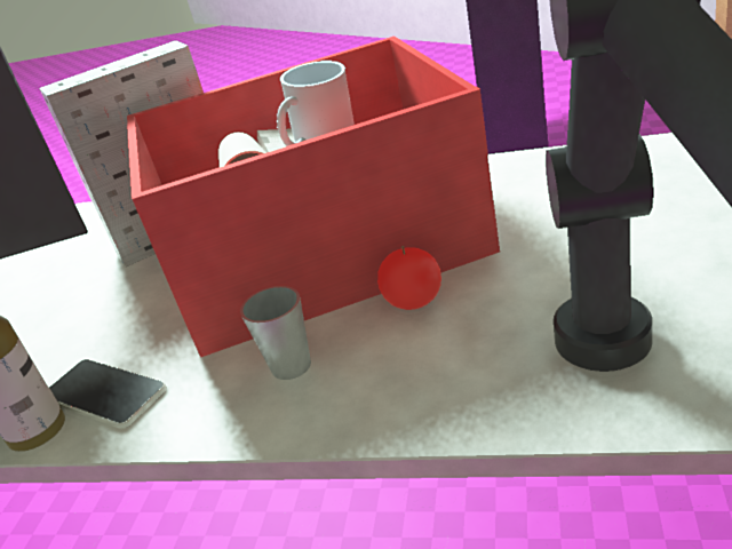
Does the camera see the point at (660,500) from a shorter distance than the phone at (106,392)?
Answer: No.
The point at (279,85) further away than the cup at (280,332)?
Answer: Yes.
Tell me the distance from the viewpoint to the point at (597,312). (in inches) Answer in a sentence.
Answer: I'd say 27.7 in.
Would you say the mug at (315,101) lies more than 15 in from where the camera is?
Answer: Yes.
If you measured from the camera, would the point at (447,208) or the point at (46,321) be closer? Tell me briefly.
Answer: Going with the point at (447,208).
